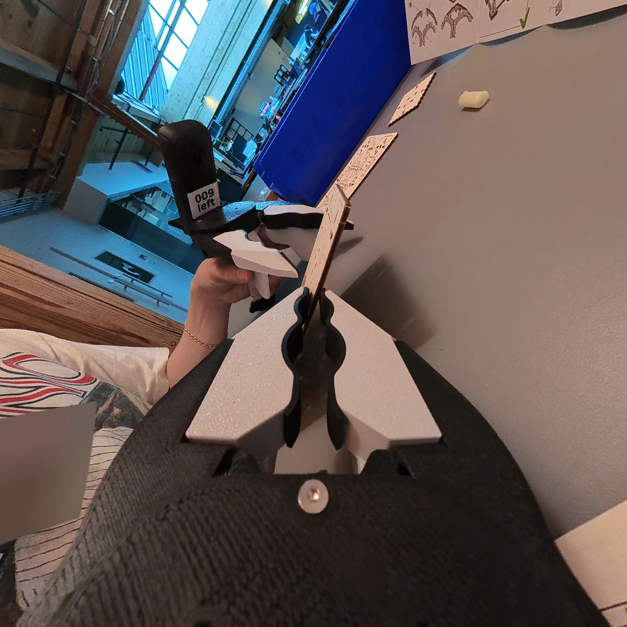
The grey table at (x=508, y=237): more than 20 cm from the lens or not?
No
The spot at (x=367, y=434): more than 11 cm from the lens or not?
No
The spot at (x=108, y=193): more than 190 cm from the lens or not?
Yes
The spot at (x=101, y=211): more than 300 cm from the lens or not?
Yes
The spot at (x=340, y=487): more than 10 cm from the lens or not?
No
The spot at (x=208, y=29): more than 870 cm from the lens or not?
No
